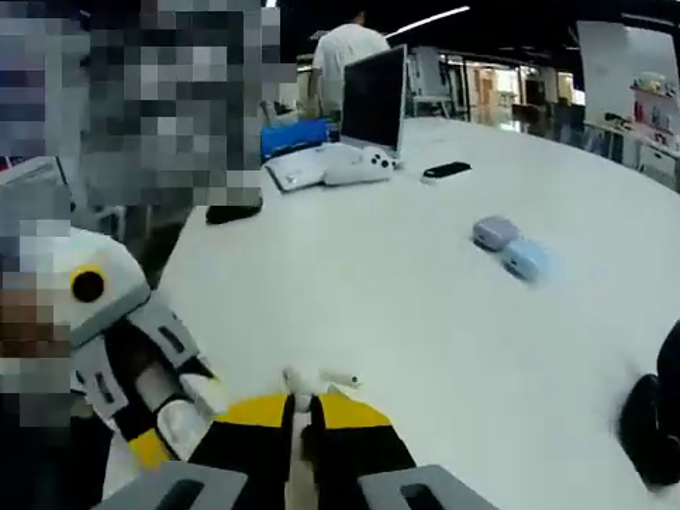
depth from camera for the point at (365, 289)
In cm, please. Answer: 26.9 cm
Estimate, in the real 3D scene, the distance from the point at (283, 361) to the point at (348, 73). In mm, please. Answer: 810 mm
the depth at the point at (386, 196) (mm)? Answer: 463 mm
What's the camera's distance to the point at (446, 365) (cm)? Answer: 18.4 cm
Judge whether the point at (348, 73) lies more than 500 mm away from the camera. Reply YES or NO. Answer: YES
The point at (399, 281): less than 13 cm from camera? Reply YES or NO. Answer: NO
